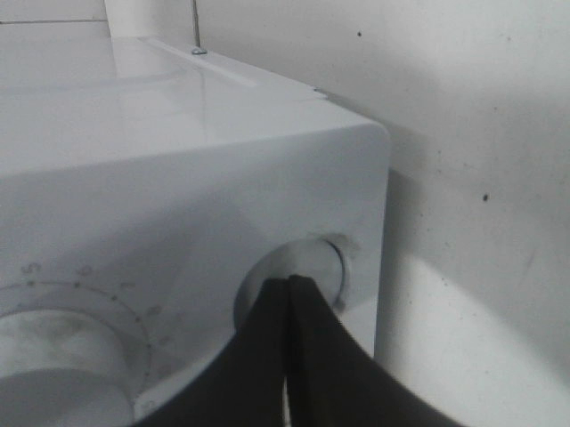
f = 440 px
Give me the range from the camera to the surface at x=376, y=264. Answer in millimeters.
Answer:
about 134 mm
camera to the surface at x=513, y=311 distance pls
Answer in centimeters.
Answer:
about 11.4 cm
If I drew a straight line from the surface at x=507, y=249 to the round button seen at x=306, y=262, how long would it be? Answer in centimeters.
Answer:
about 5.1 cm
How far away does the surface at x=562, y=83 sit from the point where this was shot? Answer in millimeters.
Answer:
about 93 mm
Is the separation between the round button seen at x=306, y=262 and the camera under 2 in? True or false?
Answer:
false
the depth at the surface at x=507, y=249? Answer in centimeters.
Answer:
about 11.3 cm
